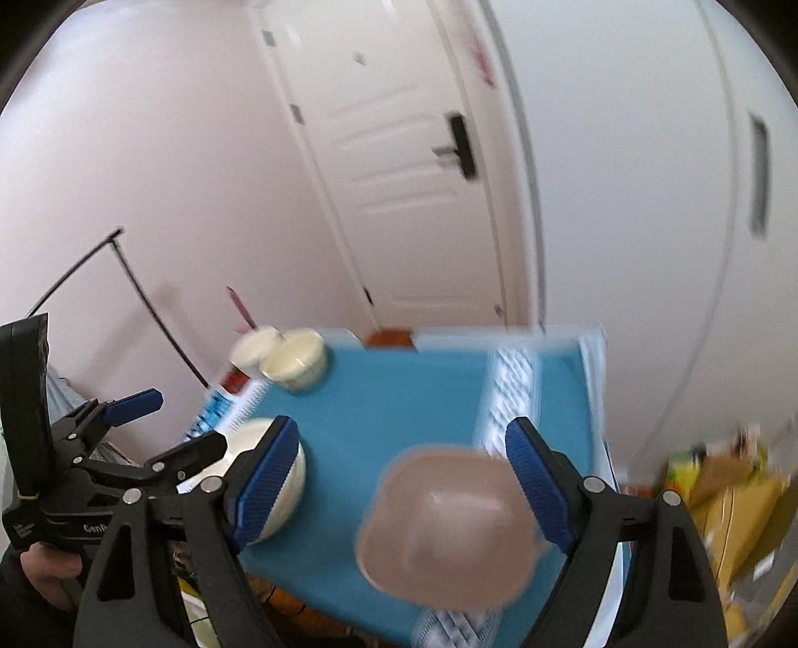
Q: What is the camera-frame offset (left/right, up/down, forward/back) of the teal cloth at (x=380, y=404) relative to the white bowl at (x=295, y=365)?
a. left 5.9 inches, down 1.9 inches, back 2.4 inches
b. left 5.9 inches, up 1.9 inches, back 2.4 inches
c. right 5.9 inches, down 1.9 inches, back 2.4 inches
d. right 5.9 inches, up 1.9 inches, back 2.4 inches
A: c
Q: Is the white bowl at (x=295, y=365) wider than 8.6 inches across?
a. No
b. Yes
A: a
